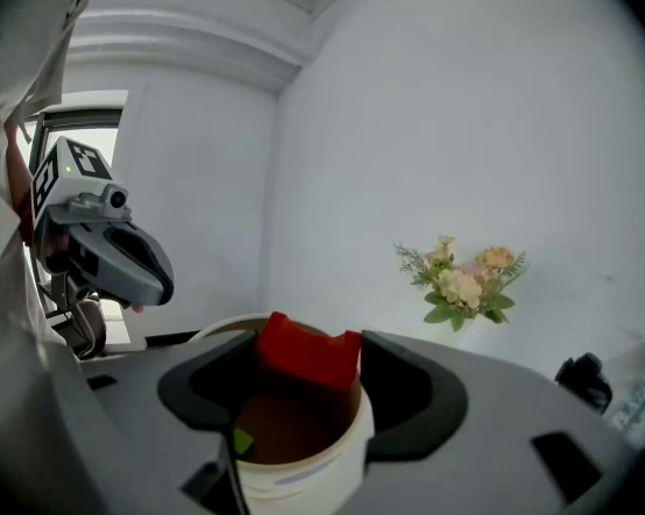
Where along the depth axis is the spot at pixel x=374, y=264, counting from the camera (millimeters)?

539 millimeters

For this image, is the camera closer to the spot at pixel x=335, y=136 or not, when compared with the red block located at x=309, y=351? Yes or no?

No

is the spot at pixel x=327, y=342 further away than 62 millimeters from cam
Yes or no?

Yes

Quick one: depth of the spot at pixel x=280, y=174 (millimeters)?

1003 millimeters

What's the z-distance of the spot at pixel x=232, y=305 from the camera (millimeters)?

1298 millimeters

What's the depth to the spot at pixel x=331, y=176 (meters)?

0.661 meters

